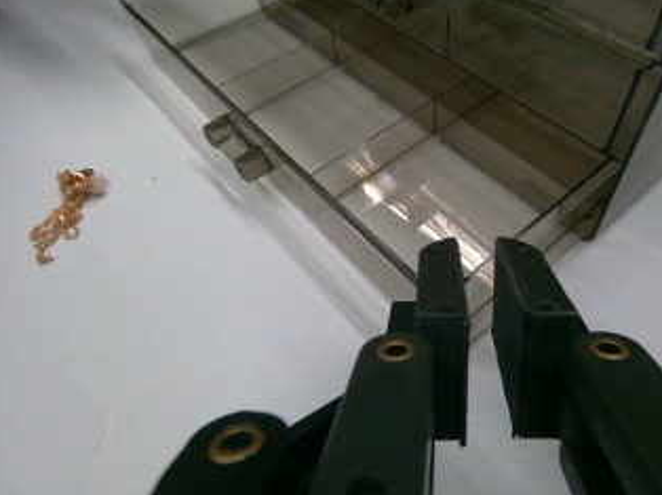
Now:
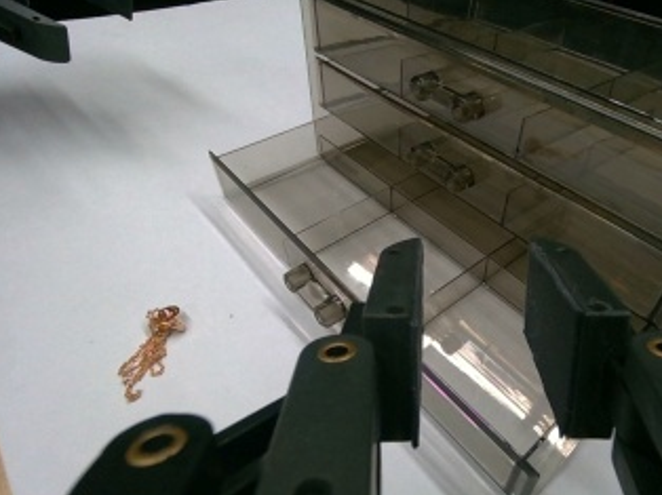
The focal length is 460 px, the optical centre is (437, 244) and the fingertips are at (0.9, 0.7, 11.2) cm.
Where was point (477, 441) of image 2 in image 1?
[391, 277]
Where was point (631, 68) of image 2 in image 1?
out of view
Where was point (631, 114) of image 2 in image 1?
out of view
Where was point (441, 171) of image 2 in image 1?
out of view
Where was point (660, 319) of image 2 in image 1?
[618, 148]
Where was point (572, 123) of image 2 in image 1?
out of view
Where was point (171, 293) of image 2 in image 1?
[87, 155]
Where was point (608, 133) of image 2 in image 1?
out of view
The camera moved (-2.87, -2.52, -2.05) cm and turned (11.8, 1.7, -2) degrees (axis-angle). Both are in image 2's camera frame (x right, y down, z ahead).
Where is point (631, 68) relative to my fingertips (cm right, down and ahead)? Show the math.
Match in image 1: out of view, so can't triangulate
Depth ≈ 25.7 cm
Right of the camera = (x - centre x) × depth / focal length = (631 - 437) × 25.7 / 460 = 10.8 cm
Down from the camera = (y - centre y) × depth / focal length = (68 - 244) × 25.7 / 460 = -9.8 cm
Offset = (right, down, depth) - fingertips = (10.8, -9.8, 25.7) - (0.9, 0.7, 11.2) = (9.9, -10.5, 14.5) cm
Between the fingers? no
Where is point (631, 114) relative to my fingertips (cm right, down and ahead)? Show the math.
Match in image 1: out of view, so can't triangulate
Depth ≈ 14.2 cm
Right of the camera = (x - centre x) × depth / focal length = (631 - 437) × 14.2 / 460 = 6.0 cm
Down from the camera = (y - centre y) × depth / focal length = (114 - 244) × 14.2 / 460 = -4.0 cm
Offset = (right, down, depth) - fingertips = (6.0, -4.0, 14.2) - (0.9, 0.7, 11.2) = (5.1, -4.7, 3.0) cm
Between the fingers? no
